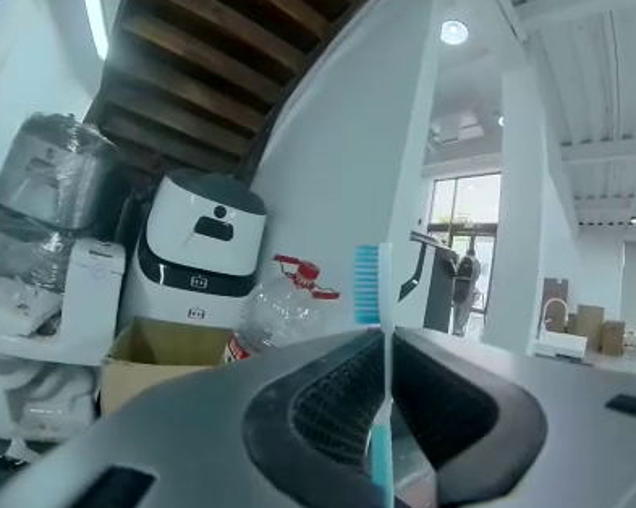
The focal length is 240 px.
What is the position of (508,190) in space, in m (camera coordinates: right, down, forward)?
(1.038, -0.322, 1.034)

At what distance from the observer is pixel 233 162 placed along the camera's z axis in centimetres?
208.0

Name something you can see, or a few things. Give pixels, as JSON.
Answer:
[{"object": "toothbrush", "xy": [369, 283]}]

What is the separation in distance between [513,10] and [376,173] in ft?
4.515

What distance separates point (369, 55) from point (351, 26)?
774 millimetres

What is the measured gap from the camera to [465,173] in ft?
20.015

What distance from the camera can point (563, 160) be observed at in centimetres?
171.8

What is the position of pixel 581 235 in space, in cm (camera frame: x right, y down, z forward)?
(597.5, -10.8, 357.3)

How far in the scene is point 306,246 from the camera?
1023mm

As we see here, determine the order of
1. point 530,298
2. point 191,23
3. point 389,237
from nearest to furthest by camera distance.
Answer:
point 389,237, point 530,298, point 191,23

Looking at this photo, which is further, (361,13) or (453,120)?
(453,120)

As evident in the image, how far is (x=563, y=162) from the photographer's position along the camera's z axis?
173.7cm

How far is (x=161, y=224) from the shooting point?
0.991 metres

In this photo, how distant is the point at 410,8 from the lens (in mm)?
761

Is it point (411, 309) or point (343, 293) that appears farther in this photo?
point (411, 309)

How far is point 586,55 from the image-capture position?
26.42 inches

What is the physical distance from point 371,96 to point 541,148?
1.002m

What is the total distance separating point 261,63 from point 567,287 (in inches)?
268.90
